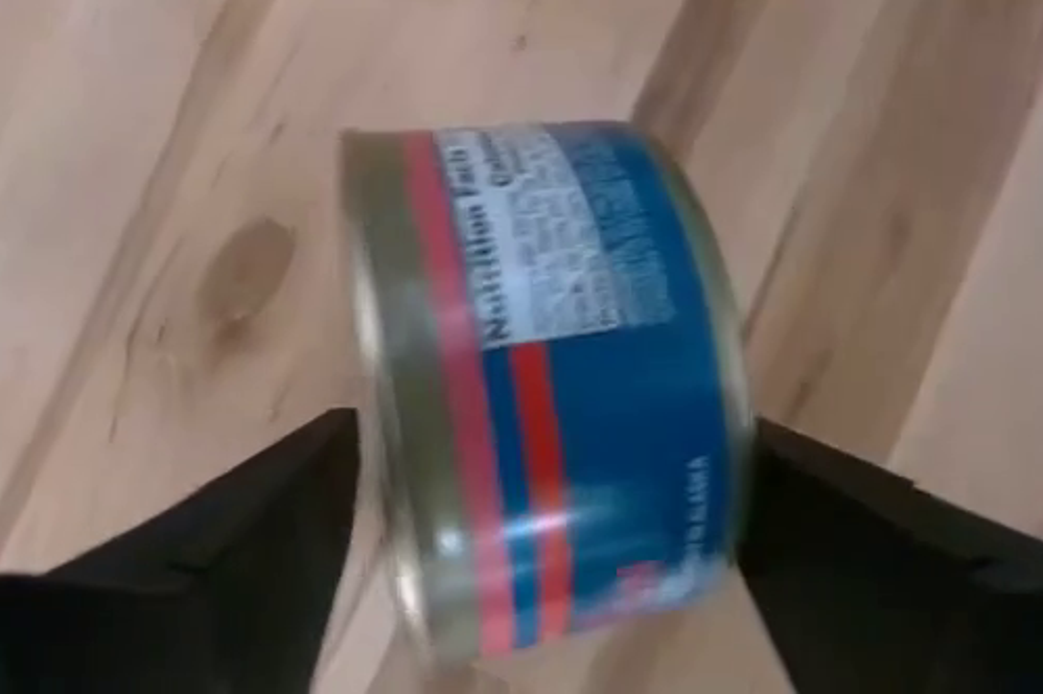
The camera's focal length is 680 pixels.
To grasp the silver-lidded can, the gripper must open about 4.2 cm.
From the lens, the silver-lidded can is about 7.4 cm away.
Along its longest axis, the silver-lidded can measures 6.6 cm.
